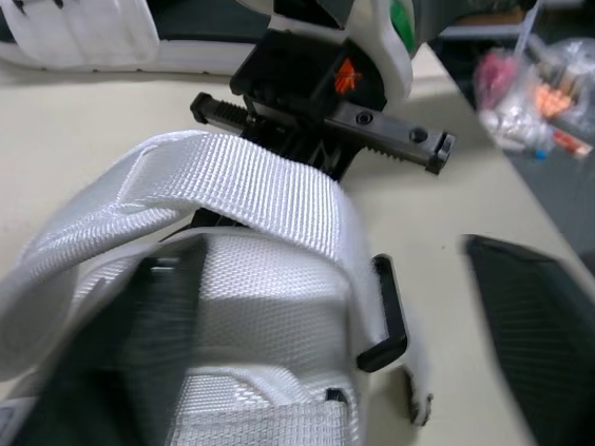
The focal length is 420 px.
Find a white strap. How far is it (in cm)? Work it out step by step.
Pixel: (92, 18)
Edge pixels: (4, 15), (150, 15)
Size in pixels = 150 − 4 = 146 px
Real size ≈ 9.9 cm
Depth = focal length × real size / size in pixels = 420 × 9.9 / 146 = 28.5 cm
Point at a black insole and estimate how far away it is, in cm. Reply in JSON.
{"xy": [186, 5], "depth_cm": 30.6}
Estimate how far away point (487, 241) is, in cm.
9.8
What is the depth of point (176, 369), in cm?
7.9
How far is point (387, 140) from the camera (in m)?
0.140
